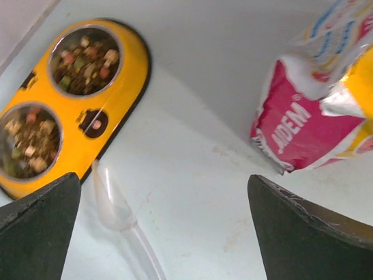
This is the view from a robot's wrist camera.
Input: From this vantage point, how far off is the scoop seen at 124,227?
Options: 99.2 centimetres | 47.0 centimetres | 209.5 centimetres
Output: 47.0 centimetres
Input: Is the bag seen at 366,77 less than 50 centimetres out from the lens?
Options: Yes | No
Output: Yes
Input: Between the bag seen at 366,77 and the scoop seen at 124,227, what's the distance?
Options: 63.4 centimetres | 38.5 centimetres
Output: 38.5 centimetres
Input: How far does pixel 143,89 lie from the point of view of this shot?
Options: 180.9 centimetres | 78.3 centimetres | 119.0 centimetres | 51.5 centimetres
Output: 51.5 centimetres
